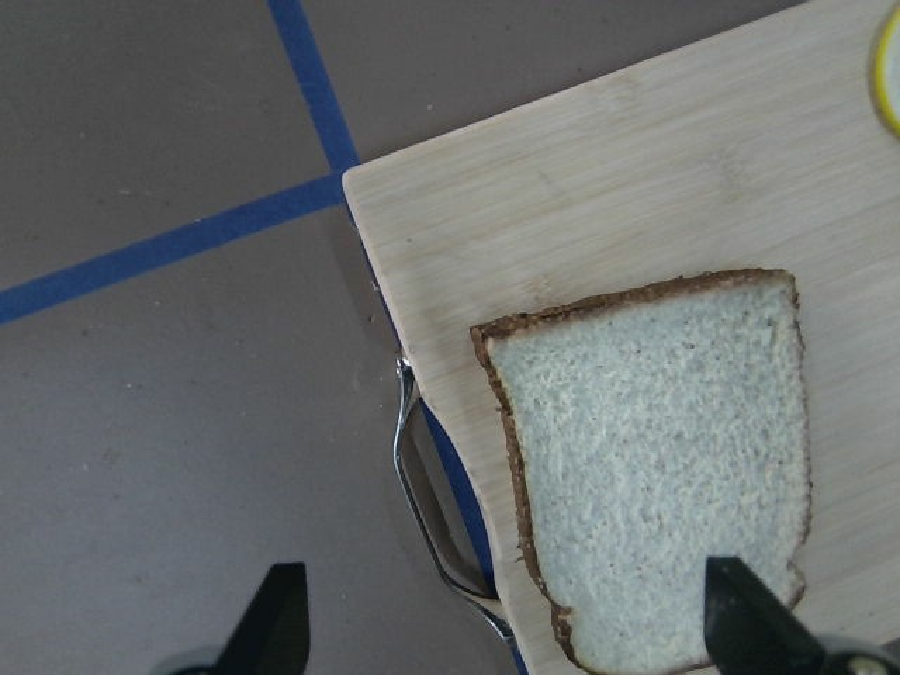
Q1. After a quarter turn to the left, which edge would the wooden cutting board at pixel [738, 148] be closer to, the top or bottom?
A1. top

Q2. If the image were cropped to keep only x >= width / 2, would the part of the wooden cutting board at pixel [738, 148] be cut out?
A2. no

